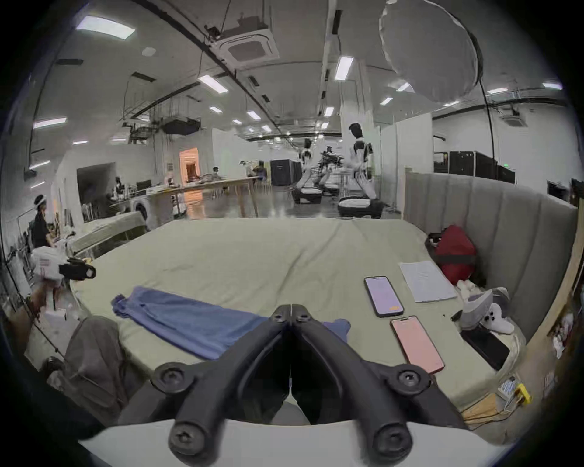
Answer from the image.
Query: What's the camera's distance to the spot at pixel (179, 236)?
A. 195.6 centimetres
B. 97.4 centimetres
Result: B.
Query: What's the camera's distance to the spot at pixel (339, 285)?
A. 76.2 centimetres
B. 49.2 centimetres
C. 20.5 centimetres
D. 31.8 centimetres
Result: B.
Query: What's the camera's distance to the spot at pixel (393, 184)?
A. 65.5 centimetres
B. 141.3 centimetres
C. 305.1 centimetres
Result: C.
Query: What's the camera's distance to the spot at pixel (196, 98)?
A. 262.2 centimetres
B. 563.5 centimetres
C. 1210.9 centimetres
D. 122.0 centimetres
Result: B.
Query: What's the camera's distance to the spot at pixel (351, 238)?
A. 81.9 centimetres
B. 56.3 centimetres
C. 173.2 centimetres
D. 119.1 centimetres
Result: A.
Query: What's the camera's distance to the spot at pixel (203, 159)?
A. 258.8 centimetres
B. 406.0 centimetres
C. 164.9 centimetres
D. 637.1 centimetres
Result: D.
